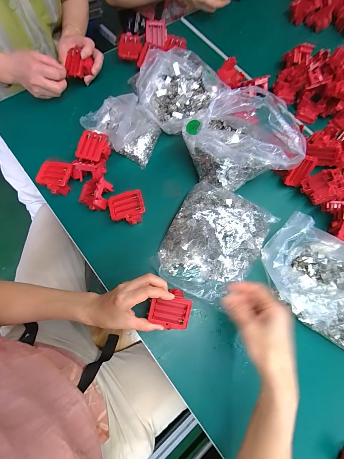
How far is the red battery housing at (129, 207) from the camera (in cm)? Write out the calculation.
Opposite edges: (108, 207), (144, 207)
True size: about 7.3 cm
Size in pixels = 144 - 108 = 36 px
Focal length: about 210 px
Distance from the camera = focal length * true size / size in pixels = 210 * 7.3 / 36 = 42.6 cm
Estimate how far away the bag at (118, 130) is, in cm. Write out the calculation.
Opposite edges: (80, 117), (146, 165)
True size: about 17.4 cm
Size in pixels = sqrt((146 - 80)^2 + (165 - 117)^2) = 82 px
Distance from the camera = focal length * true size / size in pixels = 210 * 17.4 / 82 = 44.6 cm
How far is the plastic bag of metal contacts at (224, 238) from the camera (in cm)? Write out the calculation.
Opposite edges: (239, 196), (185, 293)
True size: about 21.3 cm
Size in pixels = sqrt((239 - 185)^2 + (293 - 196)^2) = 111 px
Distance from the camera = focal length * true size / size in pixels = 210 * 21.3 / 111 = 40.3 cm
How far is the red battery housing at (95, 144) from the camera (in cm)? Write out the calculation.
Opposite edges: (75, 151), (110, 151)
True size: about 7.6 cm
Size in pixels = 110 - 75 = 35 px
Distance from the camera = focal length * true size / size in pixels = 210 * 7.6 / 35 = 45.6 cm
